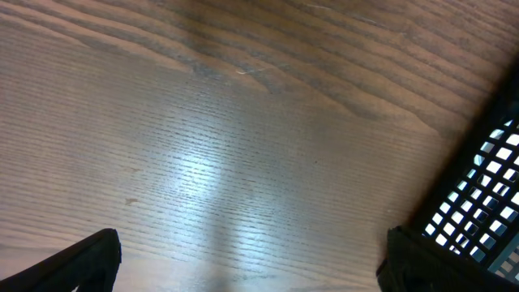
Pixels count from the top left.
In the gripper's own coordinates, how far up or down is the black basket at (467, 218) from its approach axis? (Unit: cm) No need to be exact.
Shift 7 cm down.
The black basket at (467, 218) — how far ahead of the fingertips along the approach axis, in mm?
93 mm from the fingertips.
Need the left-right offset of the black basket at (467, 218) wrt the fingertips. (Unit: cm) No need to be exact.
Looks like 17 cm right.
